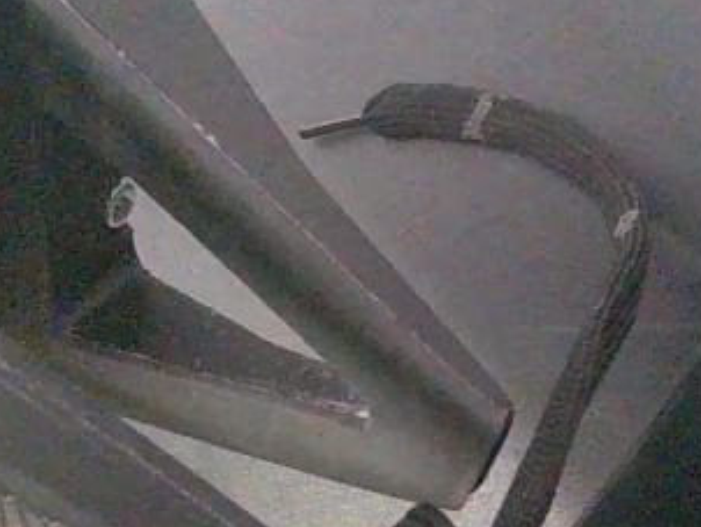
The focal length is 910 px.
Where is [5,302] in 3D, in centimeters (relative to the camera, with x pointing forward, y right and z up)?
(11.3, -4.1, -0.5)

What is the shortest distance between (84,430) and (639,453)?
7.5cm

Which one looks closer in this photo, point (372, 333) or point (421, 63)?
point (372, 333)

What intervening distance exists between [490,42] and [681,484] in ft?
0.36

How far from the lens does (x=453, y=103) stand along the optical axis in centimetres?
19.0

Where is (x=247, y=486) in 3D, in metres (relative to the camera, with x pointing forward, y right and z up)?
(0.200, -0.023, -0.049)

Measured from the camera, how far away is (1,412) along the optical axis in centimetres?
6.9

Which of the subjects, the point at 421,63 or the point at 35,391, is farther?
the point at 421,63

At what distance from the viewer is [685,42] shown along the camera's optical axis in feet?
0.53

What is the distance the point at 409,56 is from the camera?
20.2cm

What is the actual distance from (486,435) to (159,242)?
0.15m

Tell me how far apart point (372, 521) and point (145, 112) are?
0.11 metres

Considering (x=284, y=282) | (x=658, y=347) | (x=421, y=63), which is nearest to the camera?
(x=284, y=282)

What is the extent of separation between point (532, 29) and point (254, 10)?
0.09 meters

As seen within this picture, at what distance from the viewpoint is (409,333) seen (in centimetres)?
9.4

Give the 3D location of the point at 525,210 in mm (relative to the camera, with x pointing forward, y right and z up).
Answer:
(172, 33, 10)

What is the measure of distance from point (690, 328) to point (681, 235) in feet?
0.05

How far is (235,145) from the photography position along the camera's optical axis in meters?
0.09

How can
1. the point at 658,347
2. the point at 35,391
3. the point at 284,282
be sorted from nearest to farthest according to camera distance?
1. the point at 35,391
2. the point at 284,282
3. the point at 658,347

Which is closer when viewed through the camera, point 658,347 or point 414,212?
point 658,347

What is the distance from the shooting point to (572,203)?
0.545 ft

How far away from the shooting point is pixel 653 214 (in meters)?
0.15

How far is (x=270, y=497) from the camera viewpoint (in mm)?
195
